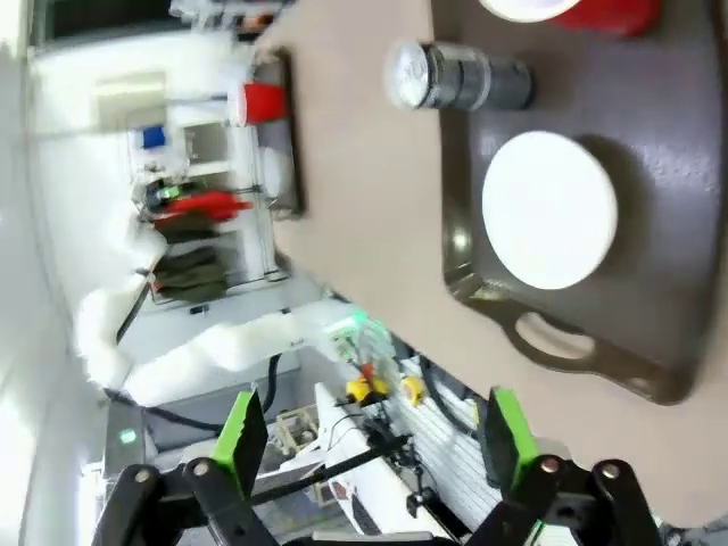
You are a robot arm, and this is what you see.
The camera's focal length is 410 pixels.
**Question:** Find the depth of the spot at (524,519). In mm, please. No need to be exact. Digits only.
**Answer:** 80

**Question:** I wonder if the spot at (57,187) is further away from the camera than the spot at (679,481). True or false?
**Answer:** True.

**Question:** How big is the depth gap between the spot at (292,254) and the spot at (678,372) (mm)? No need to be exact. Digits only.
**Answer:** 814

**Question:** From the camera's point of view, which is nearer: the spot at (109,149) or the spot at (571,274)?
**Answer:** spot at (571,274)

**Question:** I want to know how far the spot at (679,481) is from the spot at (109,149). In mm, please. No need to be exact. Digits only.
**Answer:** 4139

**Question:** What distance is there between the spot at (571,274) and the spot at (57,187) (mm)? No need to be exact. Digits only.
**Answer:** 4169

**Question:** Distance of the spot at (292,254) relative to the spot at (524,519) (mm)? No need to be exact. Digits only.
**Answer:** 1007

